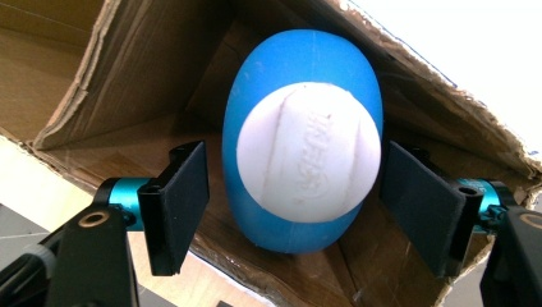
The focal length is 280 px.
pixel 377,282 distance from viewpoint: 139 millimetres
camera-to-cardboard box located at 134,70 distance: 122 millimetres
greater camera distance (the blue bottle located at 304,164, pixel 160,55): pixel 160,55
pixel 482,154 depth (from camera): 111 millimetres
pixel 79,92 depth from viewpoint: 90 millimetres
